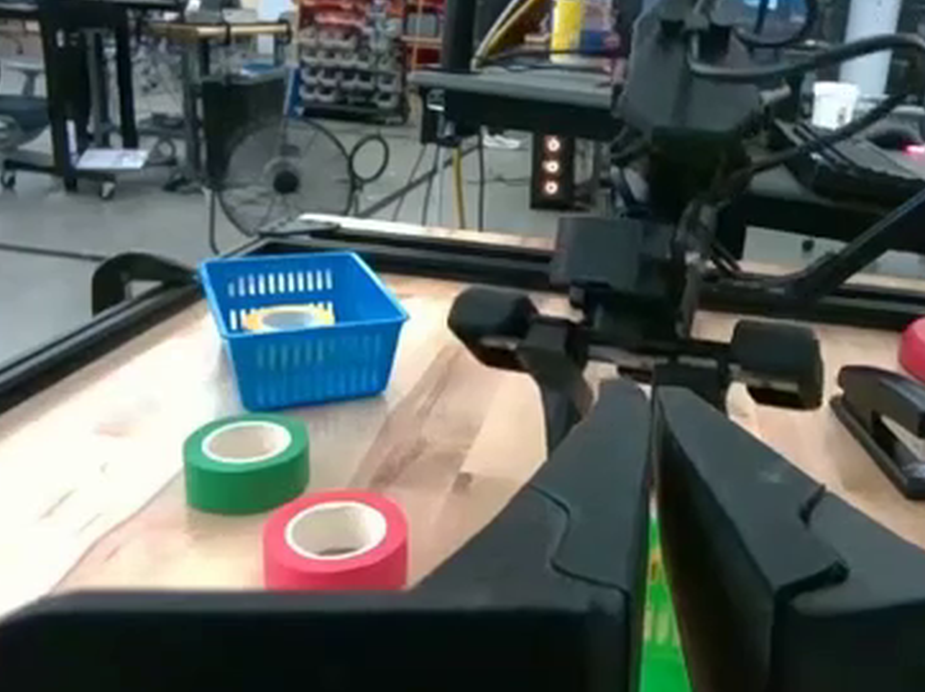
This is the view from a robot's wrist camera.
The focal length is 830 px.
<question>Does hugging the left side of the frame give less or more clearance from the stapler than hugging the right side?</question>
<answer>More.</answer>
<question>If a robot asked for the item further right, in the camera's view, chose wrongly, which did it take, the green tape roll @ (249,448) or the stapler?</question>
<answer>The green tape roll.</answer>
